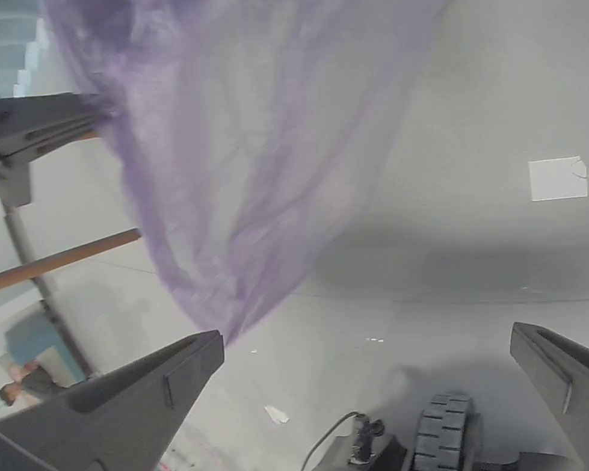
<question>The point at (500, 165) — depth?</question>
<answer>23.8 cm</answer>
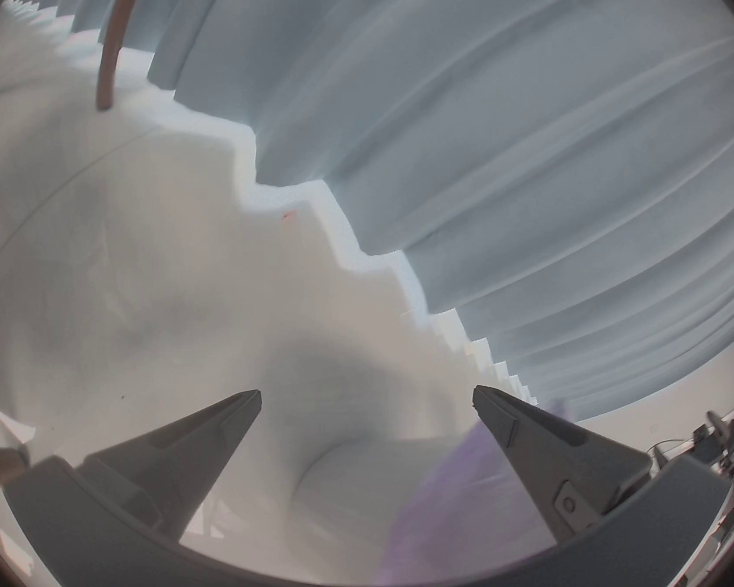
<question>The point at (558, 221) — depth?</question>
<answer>30.6 cm</answer>
